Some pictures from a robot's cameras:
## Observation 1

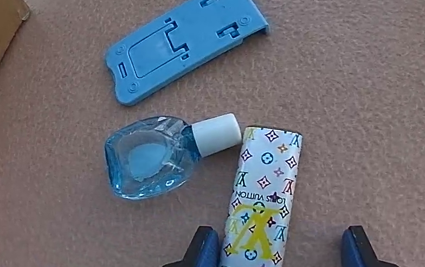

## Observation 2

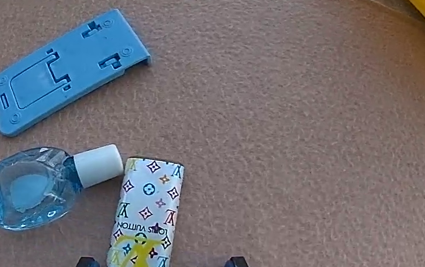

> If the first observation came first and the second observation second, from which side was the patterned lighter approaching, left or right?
right
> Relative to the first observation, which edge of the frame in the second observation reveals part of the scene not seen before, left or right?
right
